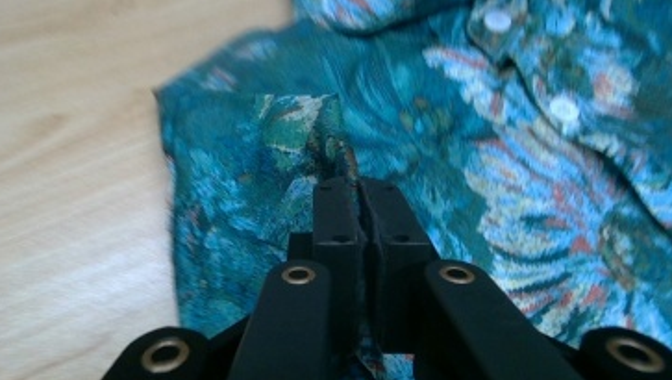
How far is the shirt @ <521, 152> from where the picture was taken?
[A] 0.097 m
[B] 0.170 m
B
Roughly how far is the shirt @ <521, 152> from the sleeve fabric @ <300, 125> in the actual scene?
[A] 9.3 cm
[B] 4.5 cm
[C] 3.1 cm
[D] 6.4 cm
A
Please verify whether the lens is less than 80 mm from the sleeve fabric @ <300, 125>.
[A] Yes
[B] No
B
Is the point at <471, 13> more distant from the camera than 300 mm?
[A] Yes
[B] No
B
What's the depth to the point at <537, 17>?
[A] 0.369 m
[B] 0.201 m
B
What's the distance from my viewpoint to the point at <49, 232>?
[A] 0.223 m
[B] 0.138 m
B
